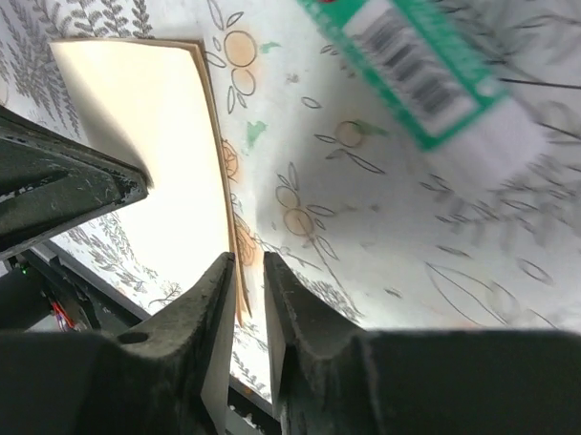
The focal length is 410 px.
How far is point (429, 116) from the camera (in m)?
0.098
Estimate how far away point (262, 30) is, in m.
0.117
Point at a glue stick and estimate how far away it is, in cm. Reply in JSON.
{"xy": [476, 134], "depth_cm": 9.3}
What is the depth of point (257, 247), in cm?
17.0
